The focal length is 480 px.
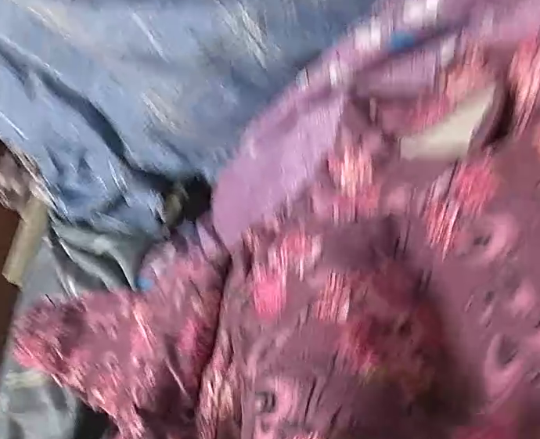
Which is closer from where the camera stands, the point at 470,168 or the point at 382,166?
the point at 470,168

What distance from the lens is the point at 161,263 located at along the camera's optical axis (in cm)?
51.0

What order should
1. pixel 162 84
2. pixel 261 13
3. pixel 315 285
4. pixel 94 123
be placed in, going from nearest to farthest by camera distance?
pixel 315 285
pixel 261 13
pixel 162 84
pixel 94 123

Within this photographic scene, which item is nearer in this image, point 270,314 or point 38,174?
point 270,314

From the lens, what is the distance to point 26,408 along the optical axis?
514mm

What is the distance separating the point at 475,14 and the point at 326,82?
0.403 feet

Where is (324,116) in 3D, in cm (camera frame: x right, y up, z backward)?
(3.5, 6.9, -31.0)

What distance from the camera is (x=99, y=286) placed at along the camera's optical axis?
565 mm

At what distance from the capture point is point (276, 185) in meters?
0.34

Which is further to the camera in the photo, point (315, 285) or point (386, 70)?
point (386, 70)

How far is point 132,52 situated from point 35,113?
0.21 metres

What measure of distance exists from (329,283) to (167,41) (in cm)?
30.5

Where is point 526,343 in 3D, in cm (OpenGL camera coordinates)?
(7.6, -3.3, -12.4)

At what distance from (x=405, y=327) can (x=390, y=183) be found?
0.07 metres

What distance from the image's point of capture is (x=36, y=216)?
2.552 ft

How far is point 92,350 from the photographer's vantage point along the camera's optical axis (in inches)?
19.98

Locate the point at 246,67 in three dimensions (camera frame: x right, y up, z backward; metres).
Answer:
(-0.020, 0.132, -0.401)

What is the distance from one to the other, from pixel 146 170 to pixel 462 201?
0.44 m

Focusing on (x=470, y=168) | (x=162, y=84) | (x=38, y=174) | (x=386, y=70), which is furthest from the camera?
(x=38, y=174)

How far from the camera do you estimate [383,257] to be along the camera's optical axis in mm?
195

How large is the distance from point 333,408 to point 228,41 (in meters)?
0.32

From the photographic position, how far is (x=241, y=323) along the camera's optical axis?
261mm

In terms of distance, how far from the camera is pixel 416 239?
18.2cm
